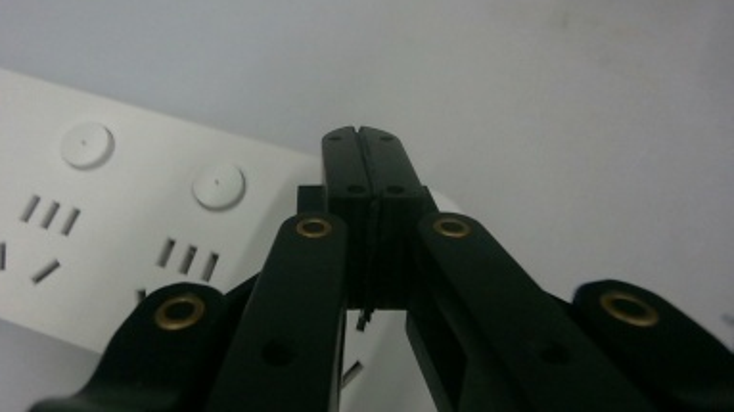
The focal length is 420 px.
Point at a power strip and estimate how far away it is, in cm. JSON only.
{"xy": [98, 202], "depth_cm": 11.9}
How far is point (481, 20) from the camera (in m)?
0.176
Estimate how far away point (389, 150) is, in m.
0.102
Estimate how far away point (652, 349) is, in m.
0.053
